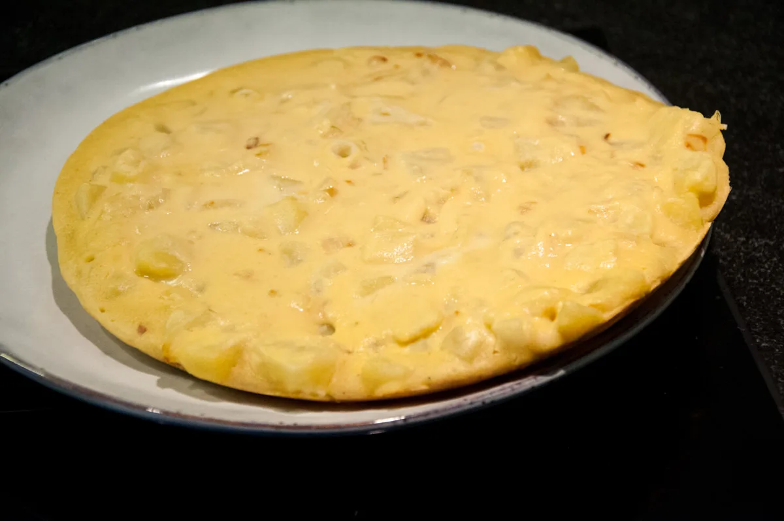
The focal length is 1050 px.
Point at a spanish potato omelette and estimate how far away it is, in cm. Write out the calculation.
Pixel: (381, 215)
Opposite edges: (57, 243), (725, 187)
Span in pixels = √((725 - 57)² + (243 - 187)²) = 670 px
True span ≈ 22.5 cm
Depth = focal length × true span / span in pixels = 1050 × 22.5 / 670 = 35.3 cm
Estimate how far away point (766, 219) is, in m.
0.439
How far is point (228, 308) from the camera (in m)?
0.329
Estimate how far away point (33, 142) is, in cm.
43.4
